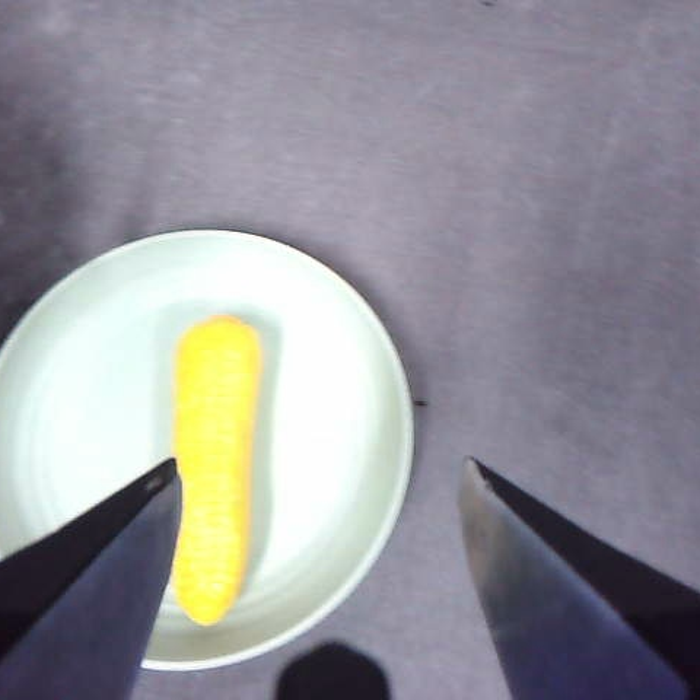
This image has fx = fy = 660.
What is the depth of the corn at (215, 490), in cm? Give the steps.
True size ≈ 13.4 cm
Endpoints: (212, 623), (219, 317)
Size in the image = √((219 - 212)² + (623 - 317)²) = 306 px
Distance from the camera = focal length · true size / size in the image = 660 · 13.4 / 306 = 28.9 cm
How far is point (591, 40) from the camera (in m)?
0.390
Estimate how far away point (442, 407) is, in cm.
33.3
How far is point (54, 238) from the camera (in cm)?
36.0
